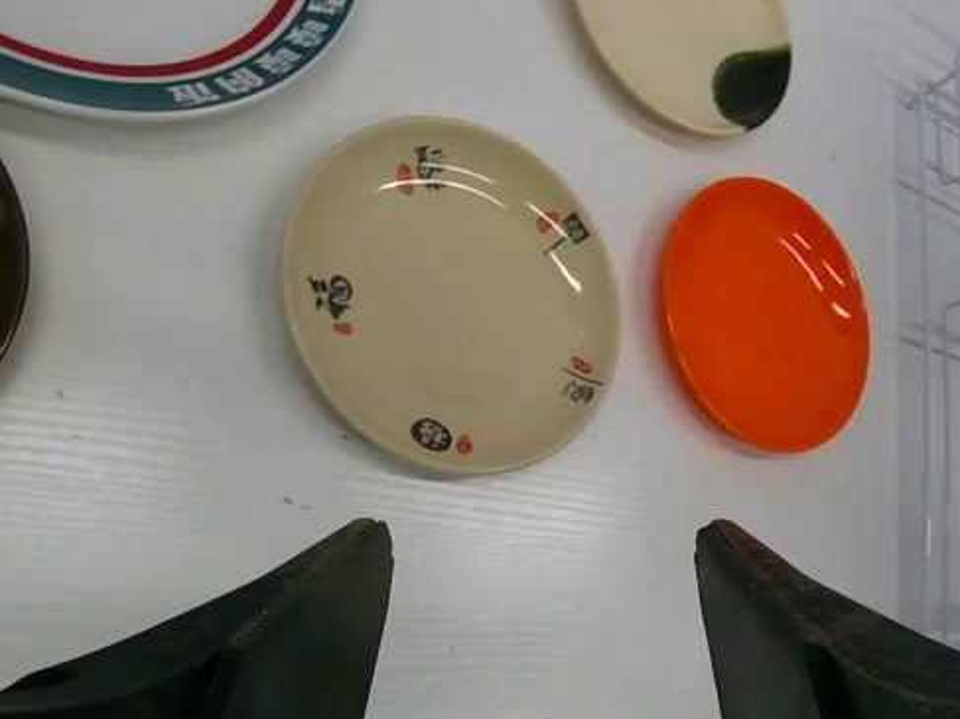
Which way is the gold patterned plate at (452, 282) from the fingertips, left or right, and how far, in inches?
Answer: left by 1.8
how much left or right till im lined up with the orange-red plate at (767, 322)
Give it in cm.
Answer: right by 11.2
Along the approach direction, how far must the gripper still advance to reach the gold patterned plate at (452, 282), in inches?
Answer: 7.1
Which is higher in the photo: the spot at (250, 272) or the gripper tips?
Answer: the spot at (250, 272)
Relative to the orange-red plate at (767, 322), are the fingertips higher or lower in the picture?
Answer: lower
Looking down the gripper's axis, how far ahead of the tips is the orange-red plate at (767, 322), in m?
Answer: 0.237
